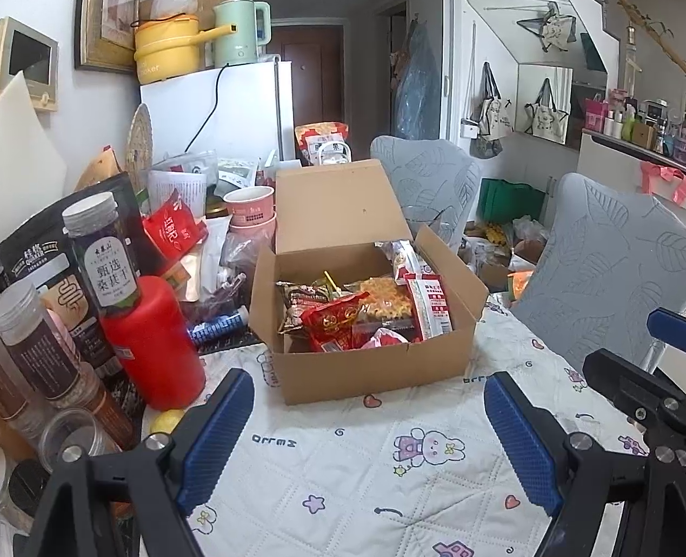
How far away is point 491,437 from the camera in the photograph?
0.312 meters

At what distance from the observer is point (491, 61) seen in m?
1.677

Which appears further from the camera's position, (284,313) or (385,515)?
(284,313)

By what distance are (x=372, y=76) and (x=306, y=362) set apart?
334.2 cm

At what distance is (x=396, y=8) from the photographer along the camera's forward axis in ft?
7.085

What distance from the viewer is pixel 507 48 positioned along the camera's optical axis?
5.431 ft

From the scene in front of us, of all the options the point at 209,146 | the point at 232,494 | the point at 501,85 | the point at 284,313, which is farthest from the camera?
the point at 501,85

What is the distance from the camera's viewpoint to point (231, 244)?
482 mm

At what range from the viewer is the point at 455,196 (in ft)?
2.360

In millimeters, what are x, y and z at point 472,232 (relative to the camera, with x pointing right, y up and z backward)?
(908, 331, -2205)

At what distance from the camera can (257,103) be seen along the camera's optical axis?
941mm

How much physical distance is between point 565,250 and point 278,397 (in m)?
0.693

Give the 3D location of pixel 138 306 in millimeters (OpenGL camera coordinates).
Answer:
(-215, -29, -301)

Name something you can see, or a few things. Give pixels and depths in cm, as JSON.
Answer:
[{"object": "quilted cloth", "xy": [367, 500], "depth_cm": 26.7}, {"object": "snacks", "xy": [362, 310], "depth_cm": 43.1}, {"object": "cardboard box", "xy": [367, 364], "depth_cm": 34.9}, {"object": "white fridge", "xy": [227, 105], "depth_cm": 90.8}, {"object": "red bottle", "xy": [151, 343], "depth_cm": 31.1}]

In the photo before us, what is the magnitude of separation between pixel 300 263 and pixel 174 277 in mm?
203

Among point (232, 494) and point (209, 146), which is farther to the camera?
point (209, 146)

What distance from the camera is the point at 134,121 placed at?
0.522 meters

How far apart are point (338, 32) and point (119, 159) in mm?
3468
